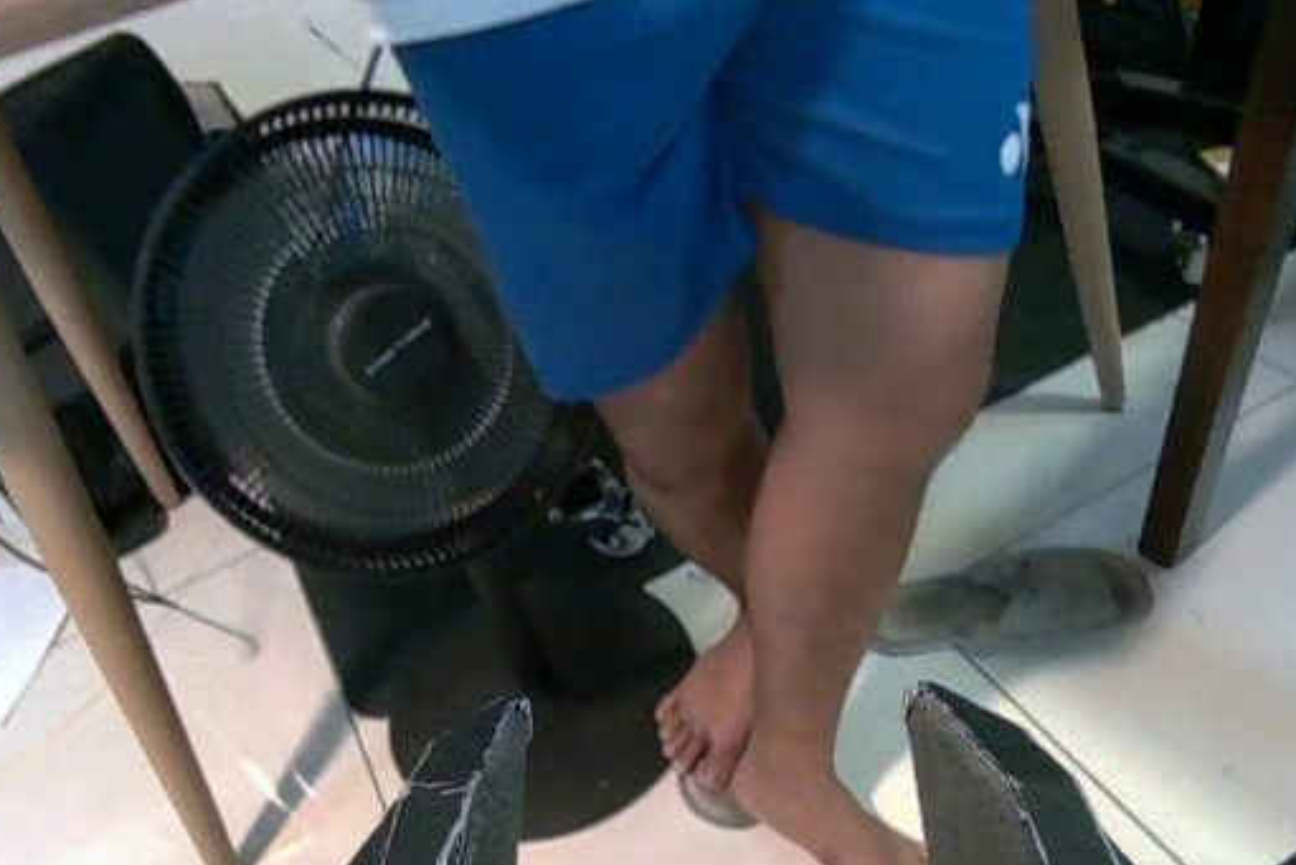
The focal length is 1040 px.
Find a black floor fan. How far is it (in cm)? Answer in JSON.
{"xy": [343, 396], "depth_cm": 68.5}
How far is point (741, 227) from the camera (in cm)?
54.9
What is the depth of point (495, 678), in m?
1.017
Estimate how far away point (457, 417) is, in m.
0.716
